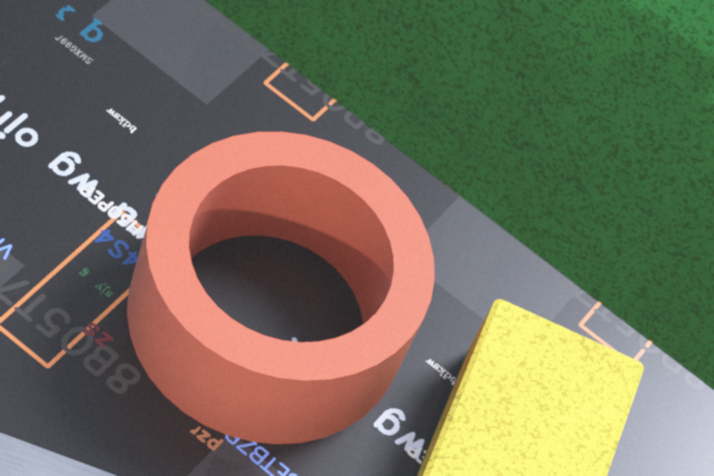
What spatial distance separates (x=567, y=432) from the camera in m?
0.790

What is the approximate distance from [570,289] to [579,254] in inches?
13.86

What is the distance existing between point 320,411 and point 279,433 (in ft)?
0.063

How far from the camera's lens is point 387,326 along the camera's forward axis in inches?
31.00

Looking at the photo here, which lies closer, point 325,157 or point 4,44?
point 325,157

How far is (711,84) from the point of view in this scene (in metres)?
1.081

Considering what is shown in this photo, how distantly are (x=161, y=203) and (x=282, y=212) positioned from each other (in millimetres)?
64

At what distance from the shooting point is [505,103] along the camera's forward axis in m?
1.184

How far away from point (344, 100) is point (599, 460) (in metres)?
0.516

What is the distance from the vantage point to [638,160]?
3.764ft

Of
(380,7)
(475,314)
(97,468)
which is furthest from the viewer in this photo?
(380,7)

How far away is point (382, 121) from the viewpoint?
49.58 inches

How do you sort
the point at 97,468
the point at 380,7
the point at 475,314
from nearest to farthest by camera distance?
the point at 97,468 → the point at 475,314 → the point at 380,7

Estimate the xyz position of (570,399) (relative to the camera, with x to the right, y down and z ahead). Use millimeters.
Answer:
(78, 59, 798)

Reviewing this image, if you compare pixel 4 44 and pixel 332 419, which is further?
pixel 4 44

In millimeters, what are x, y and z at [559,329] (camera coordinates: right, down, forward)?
(75, 34, 814)

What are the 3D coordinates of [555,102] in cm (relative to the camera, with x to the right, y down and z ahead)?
(10.5, -7.2, 115.9)

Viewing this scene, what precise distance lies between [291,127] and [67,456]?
0.178 metres

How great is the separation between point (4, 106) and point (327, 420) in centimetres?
18.4

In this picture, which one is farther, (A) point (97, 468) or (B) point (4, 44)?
(B) point (4, 44)

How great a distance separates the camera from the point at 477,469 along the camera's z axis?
0.773 metres

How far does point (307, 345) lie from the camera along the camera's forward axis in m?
0.775

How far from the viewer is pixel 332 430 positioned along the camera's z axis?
0.810 metres
